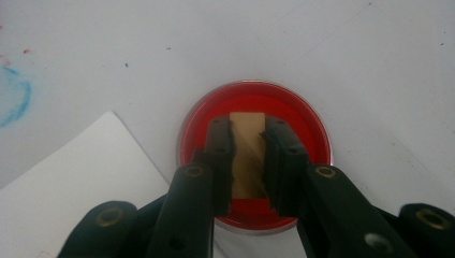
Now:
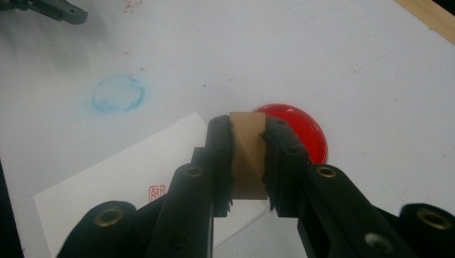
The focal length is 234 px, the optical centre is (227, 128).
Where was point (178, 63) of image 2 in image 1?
[84, 33]
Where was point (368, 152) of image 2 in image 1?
[400, 139]
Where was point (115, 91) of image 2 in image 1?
out of view
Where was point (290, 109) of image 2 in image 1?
[264, 87]
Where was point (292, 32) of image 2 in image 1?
out of view
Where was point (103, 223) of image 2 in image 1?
on the gripper
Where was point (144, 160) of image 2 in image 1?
[34, 207]
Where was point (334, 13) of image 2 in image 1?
out of view
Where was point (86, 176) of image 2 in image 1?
out of view
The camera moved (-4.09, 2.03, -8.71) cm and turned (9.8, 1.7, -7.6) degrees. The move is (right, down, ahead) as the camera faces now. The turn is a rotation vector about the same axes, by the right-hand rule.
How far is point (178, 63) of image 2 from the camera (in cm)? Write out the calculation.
Same point in image 1: (84, 33)
Lens distortion: small
Corrected for the turn = (84, 33) rotated by (-9.8, -1.7, 7.6) degrees = (94, 58)
Parallax in x = 94 − 178 = -84 px
Pixels from centre = 94 − 227 = -133 px
Depth = (focal length × move right − pixels from centre × move ahead) / parallax = (234 × (-4.09) − (-133) × (-8.71)) / (-84) = (-957.06 − 1158.43) / (-84) = -2115.49 / (-84) = 25.2 cm
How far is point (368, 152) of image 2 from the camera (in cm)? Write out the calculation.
Same point in image 1: (400, 139)
Lens distortion: small
Corrected for the turn = (400, 139) rotated by (-9.8, -1.7, 7.6) degrees = (389, 202)
Parallax in y = 202 − 152 = 50 px
Pixels from centre = 202 − 128 = 74 px
Depth = (focal length × move down − pixels from centre × move ahead) / parallax = (234 × 2.03 − 74 × (-8.71)) / 50 = (475.02 − (-644.54)) / 50 = 1119.56 / 50 = 22.4 cm
